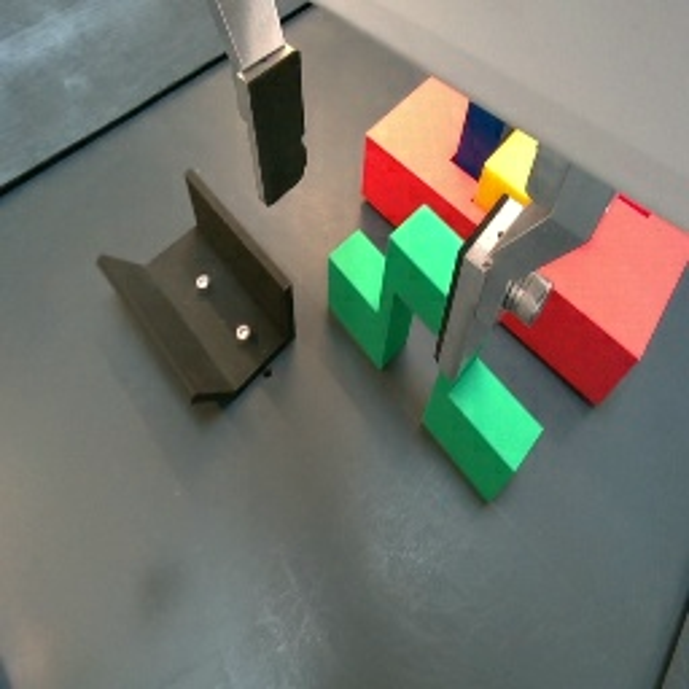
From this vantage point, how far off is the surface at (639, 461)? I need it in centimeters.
I'd say 28.8 centimeters.
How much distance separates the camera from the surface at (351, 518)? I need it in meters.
Close to 0.268 meters.
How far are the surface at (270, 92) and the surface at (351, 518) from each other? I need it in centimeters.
I get 19.4 centimeters.
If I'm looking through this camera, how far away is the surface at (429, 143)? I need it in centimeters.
Roughly 33.7 centimeters.
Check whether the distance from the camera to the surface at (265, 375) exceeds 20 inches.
no
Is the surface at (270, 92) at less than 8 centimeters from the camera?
no
